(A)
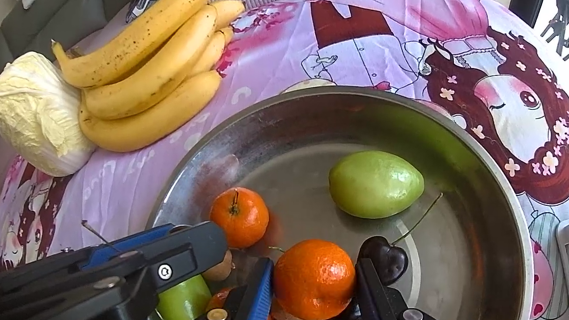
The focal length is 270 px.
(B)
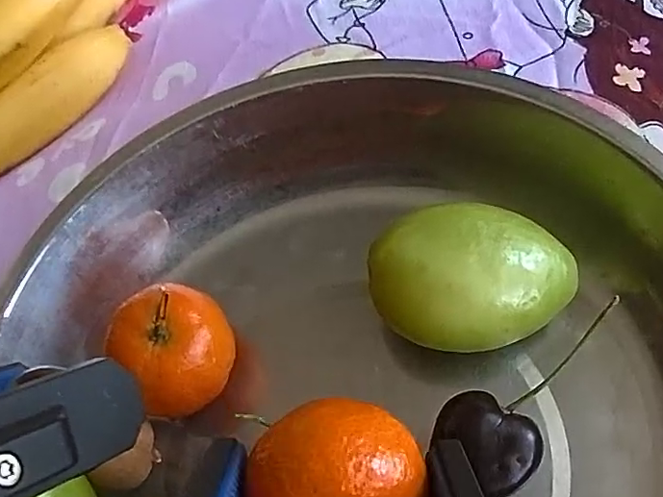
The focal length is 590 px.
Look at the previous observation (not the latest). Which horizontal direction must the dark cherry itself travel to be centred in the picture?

Left.

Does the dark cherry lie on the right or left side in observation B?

Right.

